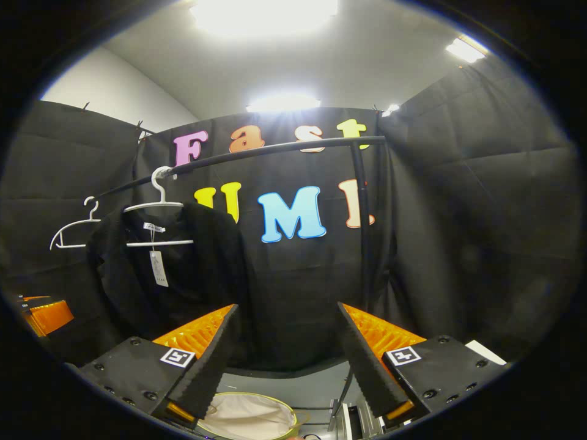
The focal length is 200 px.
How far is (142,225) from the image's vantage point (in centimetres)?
33.4

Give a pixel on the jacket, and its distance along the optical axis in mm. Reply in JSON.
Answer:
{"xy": [164, 275], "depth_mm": 330}

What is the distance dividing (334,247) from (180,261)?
768mm

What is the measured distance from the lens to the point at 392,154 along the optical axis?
39.65 inches

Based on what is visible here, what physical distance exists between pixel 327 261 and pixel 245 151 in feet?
2.583

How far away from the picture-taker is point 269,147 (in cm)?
32.1

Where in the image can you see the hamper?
[246,416]

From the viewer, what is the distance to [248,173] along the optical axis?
3.573ft

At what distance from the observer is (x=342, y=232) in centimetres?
99.7

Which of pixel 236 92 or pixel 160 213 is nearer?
pixel 160 213

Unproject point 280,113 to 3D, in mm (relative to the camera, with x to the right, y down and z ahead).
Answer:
(-82, -848, 1184)

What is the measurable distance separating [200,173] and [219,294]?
0.964 m

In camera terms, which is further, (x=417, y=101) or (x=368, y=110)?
(x=368, y=110)

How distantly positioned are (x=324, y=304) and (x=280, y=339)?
0.333 meters

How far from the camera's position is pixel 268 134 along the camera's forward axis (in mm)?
1153

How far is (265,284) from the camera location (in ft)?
3.102

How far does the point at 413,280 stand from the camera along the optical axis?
77.9 cm

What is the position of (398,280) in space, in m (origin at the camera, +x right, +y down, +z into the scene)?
(0.563, 0.361, 0.888)
